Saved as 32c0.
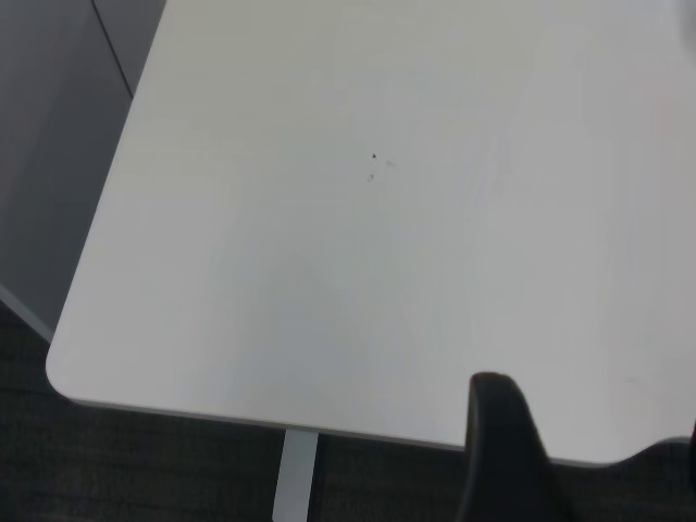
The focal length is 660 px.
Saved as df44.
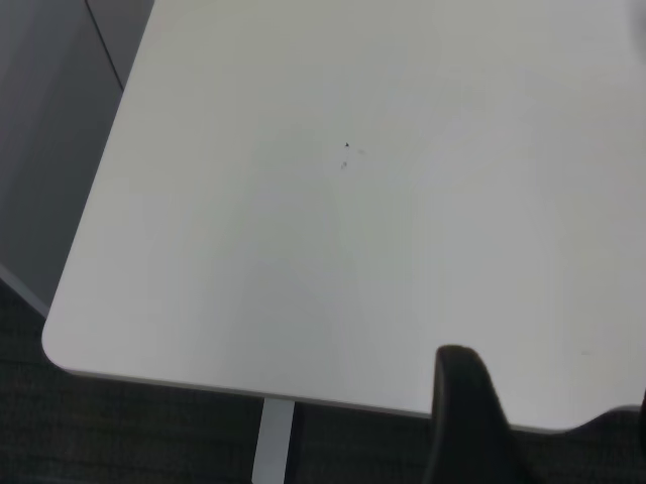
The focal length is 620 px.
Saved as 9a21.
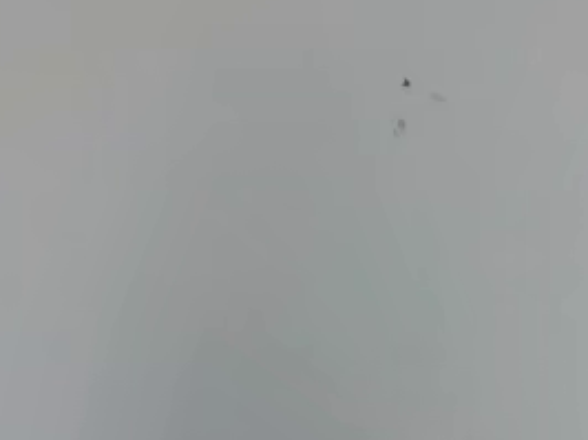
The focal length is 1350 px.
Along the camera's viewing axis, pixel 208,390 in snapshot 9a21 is 51 cm out.
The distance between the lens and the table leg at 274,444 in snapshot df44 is 135 cm.
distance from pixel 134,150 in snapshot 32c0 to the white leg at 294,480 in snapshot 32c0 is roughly 94 cm
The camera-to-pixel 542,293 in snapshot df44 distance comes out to 51 cm.
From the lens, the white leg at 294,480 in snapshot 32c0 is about 135 cm away.
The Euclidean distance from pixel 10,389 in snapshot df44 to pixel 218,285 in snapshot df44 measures 115 cm.
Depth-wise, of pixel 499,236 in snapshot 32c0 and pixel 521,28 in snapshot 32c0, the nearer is pixel 499,236 in snapshot 32c0.
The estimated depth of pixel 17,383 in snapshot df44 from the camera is 143 cm.
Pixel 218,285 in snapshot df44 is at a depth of 51 cm.
